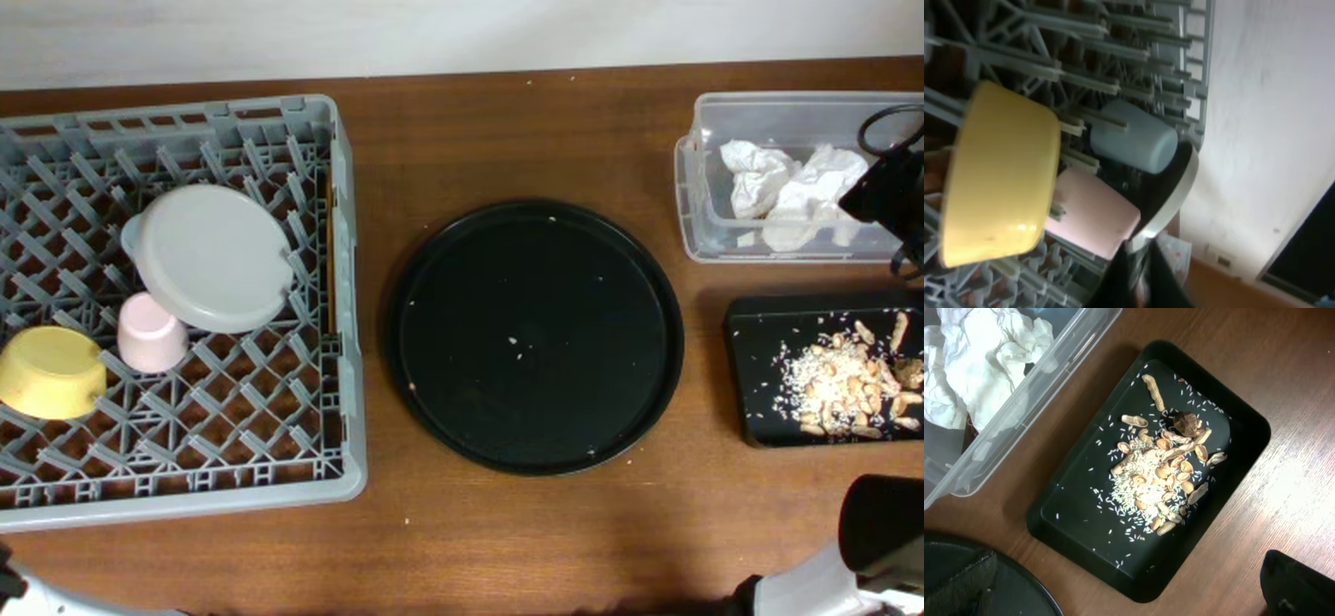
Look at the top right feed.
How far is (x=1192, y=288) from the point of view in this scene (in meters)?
1.294

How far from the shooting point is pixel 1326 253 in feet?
2.802

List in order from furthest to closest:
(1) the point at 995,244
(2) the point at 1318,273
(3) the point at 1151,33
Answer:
1. (2) the point at 1318,273
2. (3) the point at 1151,33
3. (1) the point at 995,244

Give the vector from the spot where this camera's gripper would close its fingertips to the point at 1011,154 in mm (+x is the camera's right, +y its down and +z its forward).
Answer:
(-66, -33, 56)

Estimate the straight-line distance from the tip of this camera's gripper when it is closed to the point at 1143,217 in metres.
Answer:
0.207

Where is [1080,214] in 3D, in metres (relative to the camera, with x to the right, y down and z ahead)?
(-0.043, 0.055, 0.253)

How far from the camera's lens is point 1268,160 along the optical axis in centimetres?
66.7

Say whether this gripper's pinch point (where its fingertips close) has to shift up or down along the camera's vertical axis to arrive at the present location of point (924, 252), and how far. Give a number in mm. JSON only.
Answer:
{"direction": "down", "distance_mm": 44}

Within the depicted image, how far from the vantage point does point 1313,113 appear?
52.4cm

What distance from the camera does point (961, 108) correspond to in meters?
0.165

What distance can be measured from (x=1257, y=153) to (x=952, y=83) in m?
0.641

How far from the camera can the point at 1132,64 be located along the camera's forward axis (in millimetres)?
393

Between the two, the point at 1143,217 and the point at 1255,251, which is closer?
the point at 1143,217

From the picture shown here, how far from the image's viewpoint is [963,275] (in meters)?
0.266

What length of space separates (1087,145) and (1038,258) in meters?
0.153

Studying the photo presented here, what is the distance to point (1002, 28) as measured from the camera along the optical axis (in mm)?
212

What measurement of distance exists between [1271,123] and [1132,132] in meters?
0.417

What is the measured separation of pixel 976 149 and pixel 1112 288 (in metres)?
0.109

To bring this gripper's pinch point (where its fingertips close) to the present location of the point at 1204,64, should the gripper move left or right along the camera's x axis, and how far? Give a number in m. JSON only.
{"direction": "right", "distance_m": 0.115}

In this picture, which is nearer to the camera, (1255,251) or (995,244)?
(995,244)

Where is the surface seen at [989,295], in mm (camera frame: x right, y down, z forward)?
(-155, 157, 313)

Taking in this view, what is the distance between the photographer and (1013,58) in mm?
204

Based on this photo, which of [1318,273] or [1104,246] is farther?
[1318,273]

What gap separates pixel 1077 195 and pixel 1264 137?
0.516 m

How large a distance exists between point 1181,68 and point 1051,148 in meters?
0.333

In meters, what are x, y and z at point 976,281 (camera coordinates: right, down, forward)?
(-0.154, 0.128, 0.283)

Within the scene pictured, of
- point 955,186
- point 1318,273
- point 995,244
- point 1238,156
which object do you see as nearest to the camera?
point 955,186
